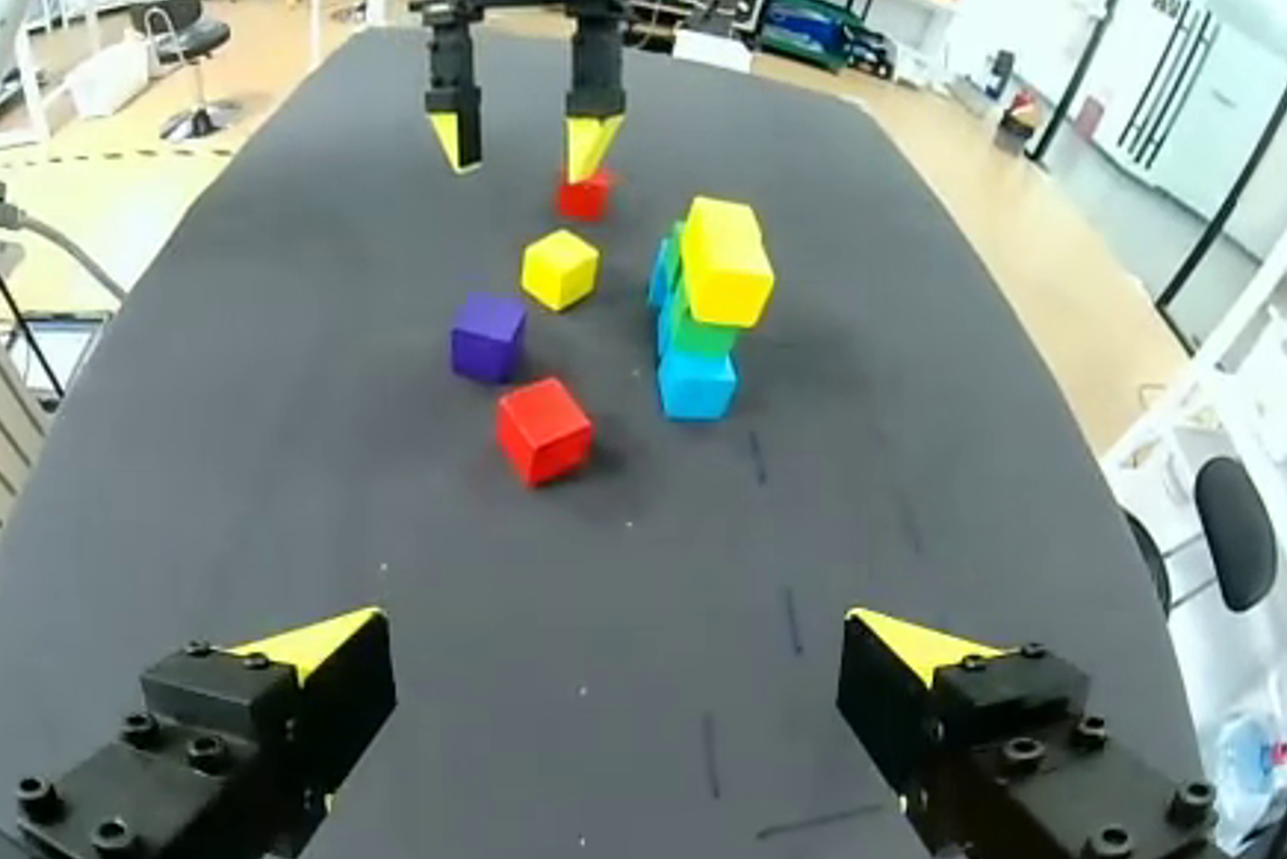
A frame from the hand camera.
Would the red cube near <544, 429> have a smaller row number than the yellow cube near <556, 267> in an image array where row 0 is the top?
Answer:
no
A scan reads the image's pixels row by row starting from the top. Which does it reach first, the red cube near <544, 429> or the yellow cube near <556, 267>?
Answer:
the yellow cube
